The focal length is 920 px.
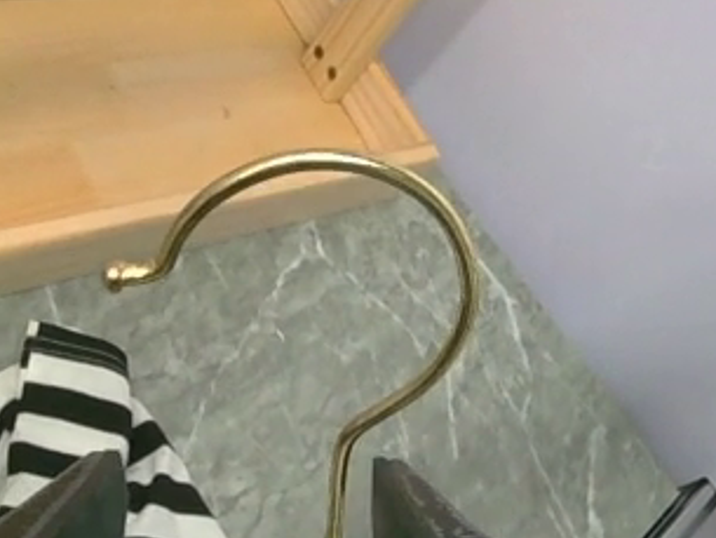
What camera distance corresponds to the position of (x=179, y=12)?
2.439ft

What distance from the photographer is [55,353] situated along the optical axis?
19.64 inches

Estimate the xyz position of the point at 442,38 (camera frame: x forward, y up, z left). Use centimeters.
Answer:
(82.9, 19.7, -7.1)

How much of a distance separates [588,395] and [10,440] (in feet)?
1.579

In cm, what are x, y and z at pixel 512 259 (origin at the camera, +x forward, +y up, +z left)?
(82.1, 0.6, -13.4)

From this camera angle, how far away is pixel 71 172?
0.603 meters

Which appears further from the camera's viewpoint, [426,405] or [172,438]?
[426,405]

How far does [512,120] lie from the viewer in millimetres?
809

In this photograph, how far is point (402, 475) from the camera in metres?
0.130

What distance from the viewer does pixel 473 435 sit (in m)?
0.682

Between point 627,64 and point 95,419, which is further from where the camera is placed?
point 627,64

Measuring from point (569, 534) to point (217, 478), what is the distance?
11.29 inches

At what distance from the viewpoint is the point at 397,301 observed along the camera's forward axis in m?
0.713

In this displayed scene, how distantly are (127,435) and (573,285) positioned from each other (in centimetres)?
45.8

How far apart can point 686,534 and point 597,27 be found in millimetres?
408

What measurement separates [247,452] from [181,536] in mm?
84

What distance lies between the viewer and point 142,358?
56.3cm

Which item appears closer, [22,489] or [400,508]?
[400,508]

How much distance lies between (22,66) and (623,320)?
0.517 metres

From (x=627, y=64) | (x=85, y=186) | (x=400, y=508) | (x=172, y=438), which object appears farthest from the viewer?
(x=627, y=64)

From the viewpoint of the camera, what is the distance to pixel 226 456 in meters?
0.559

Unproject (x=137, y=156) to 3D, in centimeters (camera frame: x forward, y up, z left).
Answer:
(64.1, 7.8, 15.4)

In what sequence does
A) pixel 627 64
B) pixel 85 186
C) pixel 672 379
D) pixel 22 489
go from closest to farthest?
pixel 22 489 → pixel 85 186 → pixel 627 64 → pixel 672 379
